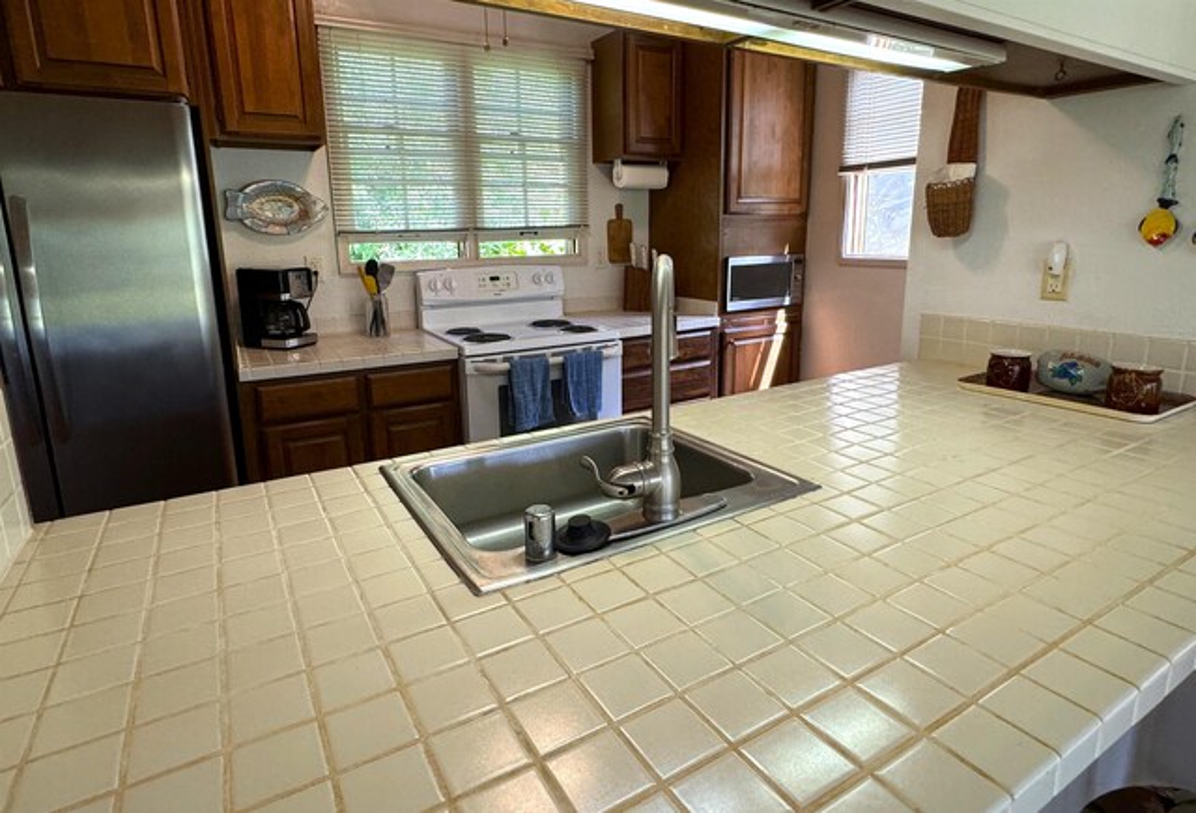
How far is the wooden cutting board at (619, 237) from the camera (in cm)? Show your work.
Endpoints: (619, 202), (619, 265)
Real span ≈ 35.8 cm
Span in the image = 265 - 202 = 63 px
Focal length ≈ 680 px
Depth = focal length · real span / span in the image = 680 · 35.8 / 63 = 386.4 cm
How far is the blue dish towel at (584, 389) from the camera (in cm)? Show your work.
Endpoints: (581, 349), (584, 421)
Real span ≈ 31.8 cm
Span in the image = √((584 - 581)² + (421 - 349)²) = 72 px
Depth = focal length · real span / span in the image = 680 · 31.8 / 72 = 300.3 cm
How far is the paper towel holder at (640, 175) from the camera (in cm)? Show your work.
Endpoints: (611, 174), (669, 178)
Real span ≈ 31.8 cm
Span in the image = √((669 - 611)² + (178 - 174)²) = 58 px
Depth = focal length · real span / span in the image = 680 · 31.8 / 58 = 372.8 cm
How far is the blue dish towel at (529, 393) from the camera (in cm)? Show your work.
Endpoints: (528, 356), (535, 430)
Real span ≈ 31.4 cm
Span in the image = √((535 - 528)² + (430 - 356)²) = 74 px
Depth = focal length · real span / span in the image = 680 · 31.4 / 74 = 288.5 cm
